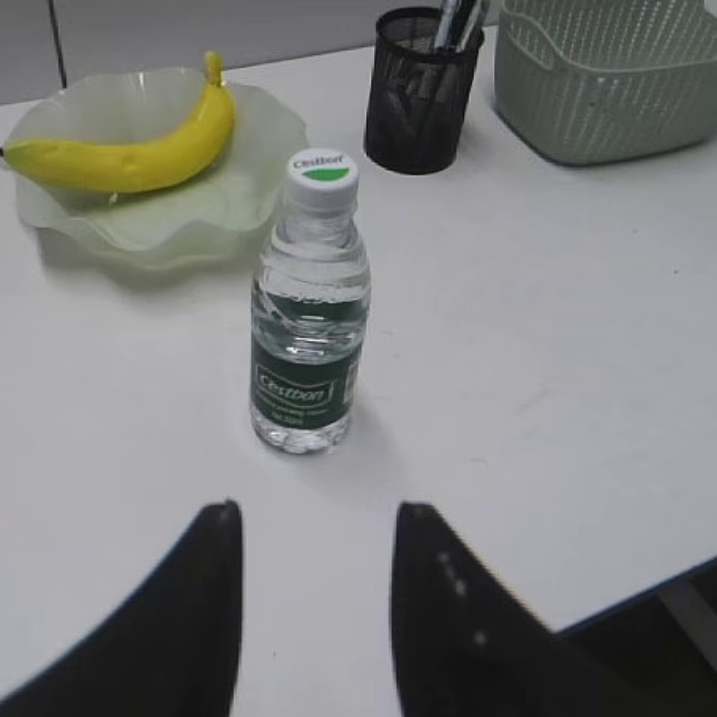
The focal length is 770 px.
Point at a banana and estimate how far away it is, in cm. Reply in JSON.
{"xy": [135, 166], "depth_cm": 56.0}
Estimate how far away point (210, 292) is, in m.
0.522
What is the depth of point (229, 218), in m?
0.578
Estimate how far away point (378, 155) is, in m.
0.631
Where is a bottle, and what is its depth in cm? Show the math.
Pixel: (310, 283)
Edges: (251, 299), (368, 301)
Size in the image = √((368 − 251)² + (301 − 299)²) = 117 px
Real size ≈ 5.6 cm
Distance from the camera = focal length × real size ÷ size in the image = 770 × 5.6 ÷ 117 = 36.9 cm
